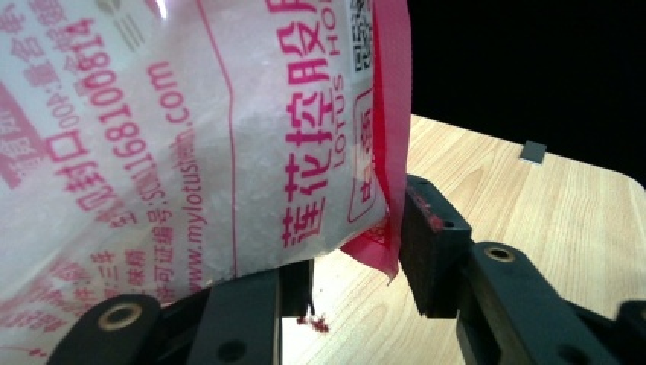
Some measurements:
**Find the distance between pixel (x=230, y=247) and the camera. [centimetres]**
6.3 centimetres

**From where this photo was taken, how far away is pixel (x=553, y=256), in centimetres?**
22.3 centimetres

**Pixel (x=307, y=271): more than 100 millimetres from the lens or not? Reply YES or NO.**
NO

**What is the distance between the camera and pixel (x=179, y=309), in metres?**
0.062 metres

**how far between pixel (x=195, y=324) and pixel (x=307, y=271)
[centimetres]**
2.5 centimetres

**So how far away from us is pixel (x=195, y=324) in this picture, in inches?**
2.5 inches

